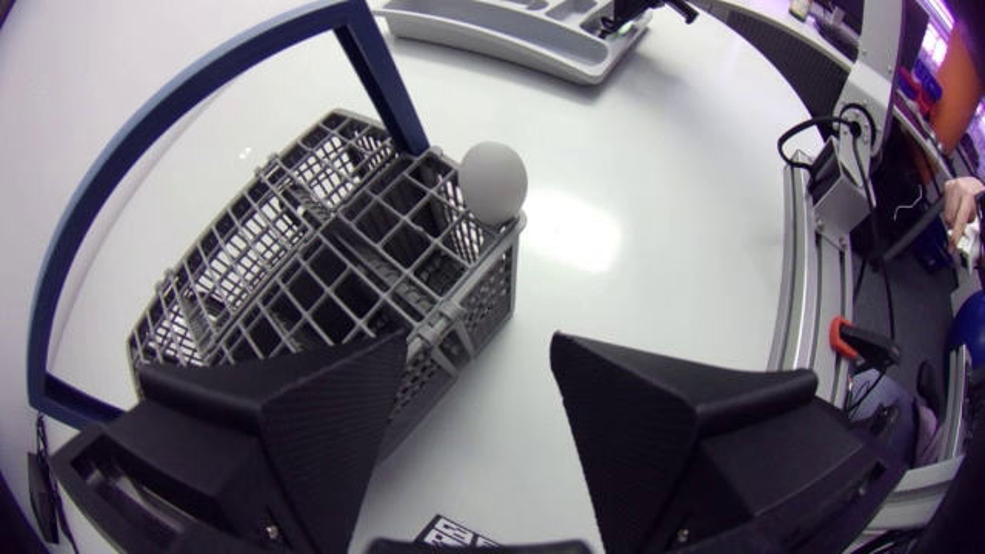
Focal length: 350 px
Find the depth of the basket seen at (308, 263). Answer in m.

0.148m or so.

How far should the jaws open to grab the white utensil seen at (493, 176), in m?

Just about 0.026m.

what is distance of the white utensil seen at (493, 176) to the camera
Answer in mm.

128mm or so.

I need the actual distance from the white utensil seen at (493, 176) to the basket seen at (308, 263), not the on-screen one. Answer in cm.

Just about 9.3cm.

